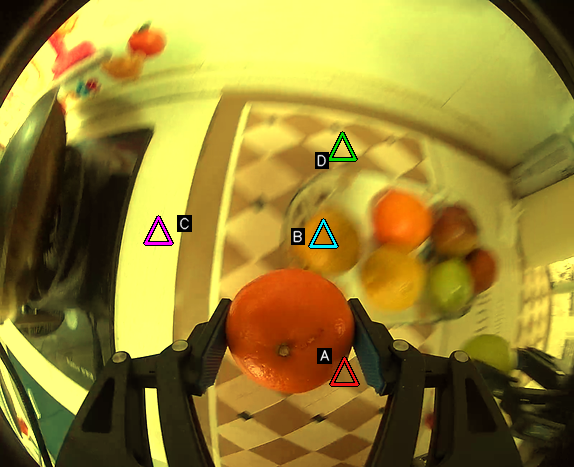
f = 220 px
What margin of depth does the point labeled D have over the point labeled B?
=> 8.5 cm.
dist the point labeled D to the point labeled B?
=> 15.0 cm.
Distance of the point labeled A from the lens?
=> 20.6 cm.
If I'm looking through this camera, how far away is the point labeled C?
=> 21.9 cm.
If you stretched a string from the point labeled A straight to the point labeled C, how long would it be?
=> 26.1 cm.
